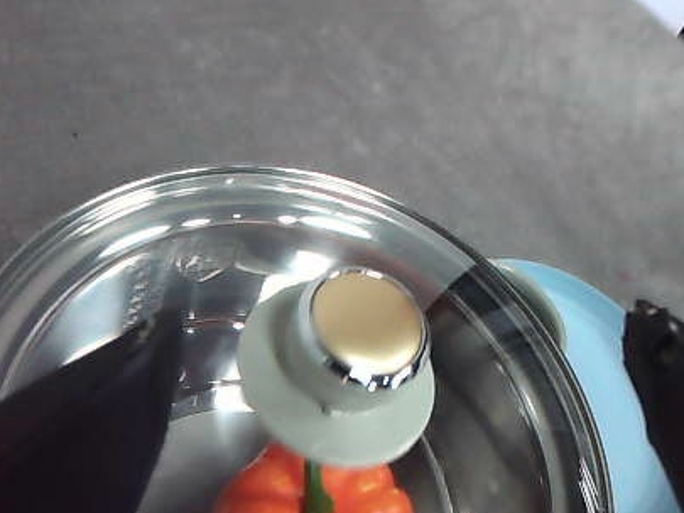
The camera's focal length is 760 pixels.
the lid located at (x=242, y=248) left or right of hand	left
the blue plate located at (x=647, y=507) horizontal side vs hand	right
distance camera to the blue plate located at (x=647, y=507) (cm)	46.7
TCP to the lid located at (x=242, y=248) along tool axis (cm)	19.6
